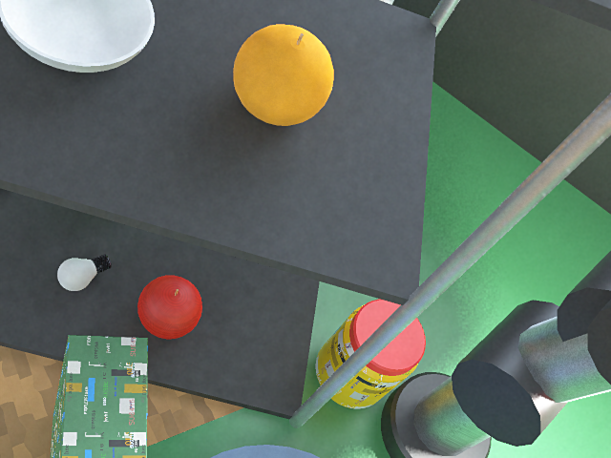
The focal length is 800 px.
The distance from the camera to the jar seen at column 381, row 366 is 30.9 in.
Measured from the camera, the bulb seen at column 81, row 271 sits behind the bowl seen at column 79, row 31 by 7.2 in.
Of the surface at column 197, row 374 and the surface at column 4, row 160, the lower depth value goes to the surface at column 4, row 160.
